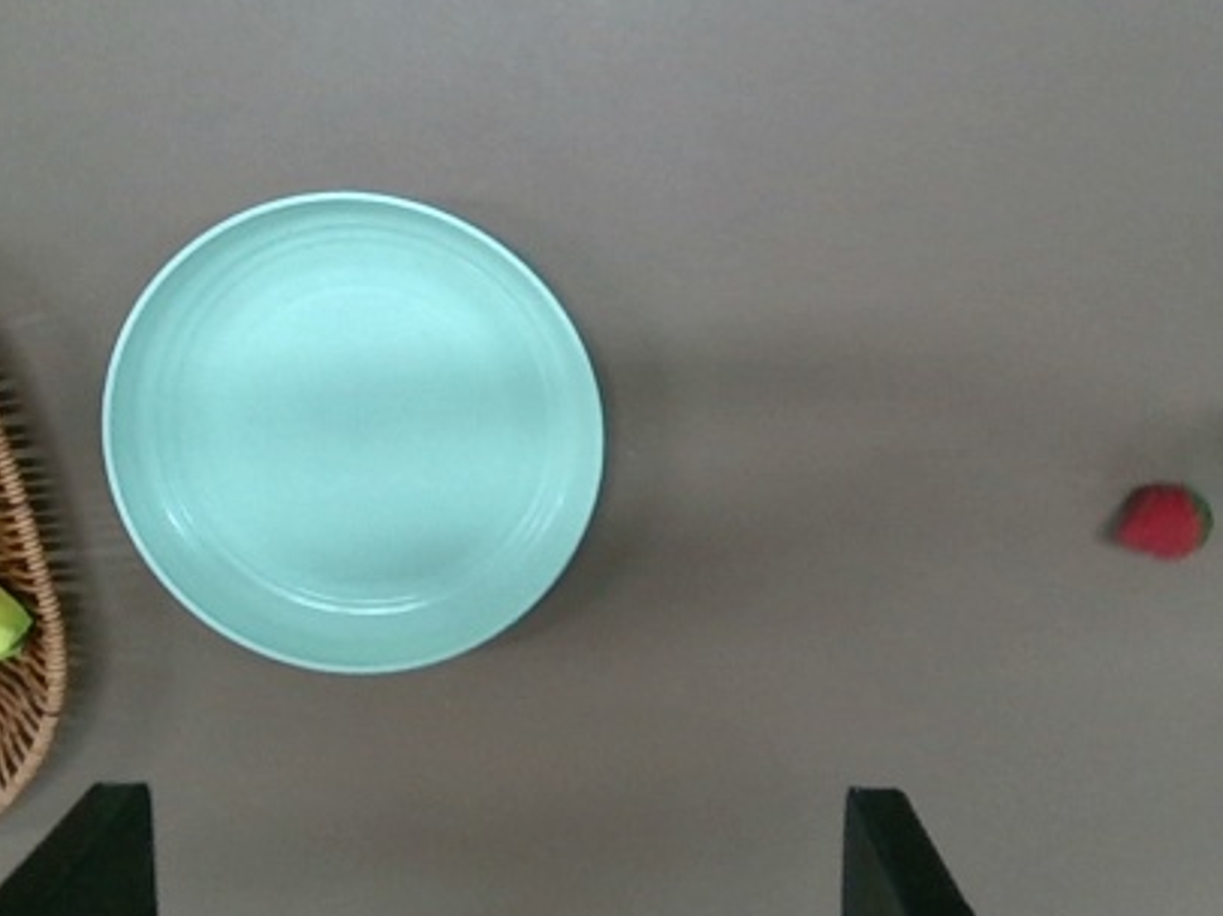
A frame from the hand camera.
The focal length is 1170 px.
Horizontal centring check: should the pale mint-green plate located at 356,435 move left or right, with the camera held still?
right
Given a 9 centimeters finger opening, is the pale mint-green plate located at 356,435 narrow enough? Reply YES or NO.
NO
